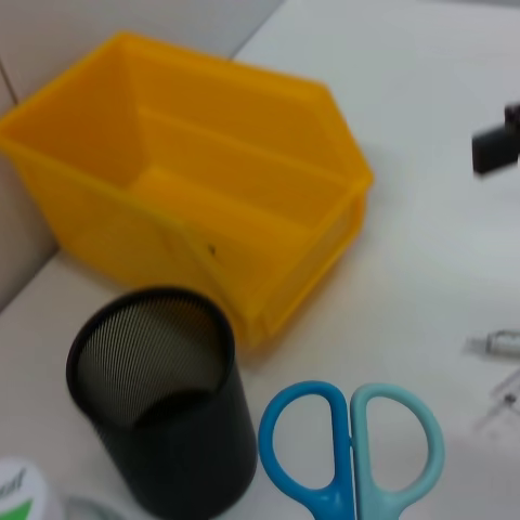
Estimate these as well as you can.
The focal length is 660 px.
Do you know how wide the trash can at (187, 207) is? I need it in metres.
approx. 0.241 metres
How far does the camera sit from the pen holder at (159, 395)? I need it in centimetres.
approx. 40.7 centimetres
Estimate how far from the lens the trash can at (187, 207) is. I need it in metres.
approx. 0.543 metres
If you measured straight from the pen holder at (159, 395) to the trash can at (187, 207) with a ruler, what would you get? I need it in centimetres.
approx. 18.7 centimetres
